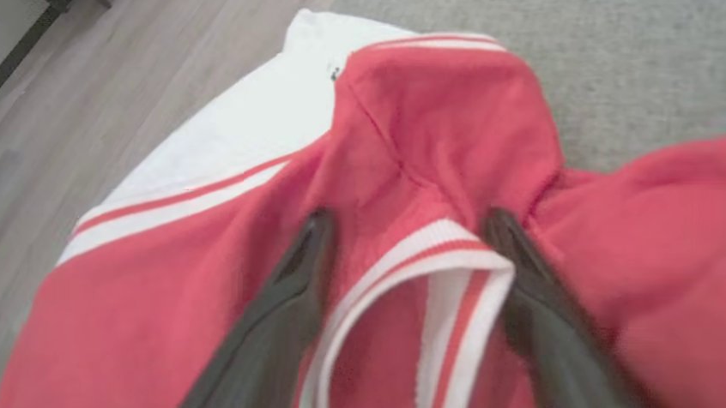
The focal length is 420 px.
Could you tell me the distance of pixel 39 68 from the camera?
1.387 m

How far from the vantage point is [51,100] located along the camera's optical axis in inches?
48.16

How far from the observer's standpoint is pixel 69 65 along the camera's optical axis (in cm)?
128.9

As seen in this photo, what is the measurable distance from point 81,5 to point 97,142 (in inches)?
31.86

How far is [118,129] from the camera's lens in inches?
39.04

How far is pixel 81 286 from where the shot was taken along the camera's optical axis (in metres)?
0.136

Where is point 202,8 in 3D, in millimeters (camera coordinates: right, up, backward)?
(-404, 497, -1080)

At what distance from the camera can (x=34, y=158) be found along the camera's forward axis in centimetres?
111.6

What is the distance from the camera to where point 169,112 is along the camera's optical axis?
3.050 ft

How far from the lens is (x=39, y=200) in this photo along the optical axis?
3.309ft

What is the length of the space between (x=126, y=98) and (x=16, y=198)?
35.8 cm

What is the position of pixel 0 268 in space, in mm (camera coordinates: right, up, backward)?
(-774, -138, -958)

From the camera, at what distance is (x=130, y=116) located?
99.6 centimetres

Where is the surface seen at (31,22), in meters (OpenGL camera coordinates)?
(-1.142, 0.628, -1.502)

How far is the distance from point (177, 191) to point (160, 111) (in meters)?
0.900
